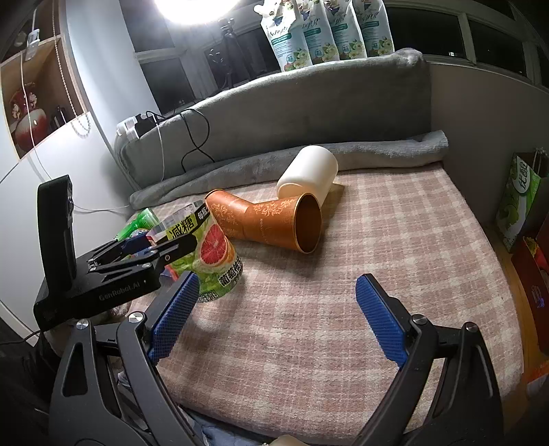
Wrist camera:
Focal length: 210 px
Q: quick q: the surface at x=223, y=106 under 20 cm from the cam?
A: No.
Q: I want to know how far the surface at x=217, y=56 is from the camera. Round it.
A: 93 cm.
Q: Estimate the camera's range to the surface at x=196, y=44. Round it.
A: 83 cm.
Q: What's the distance from my viewpoint to the surface at x=240, y=396? Round it.
A: 14 cm.
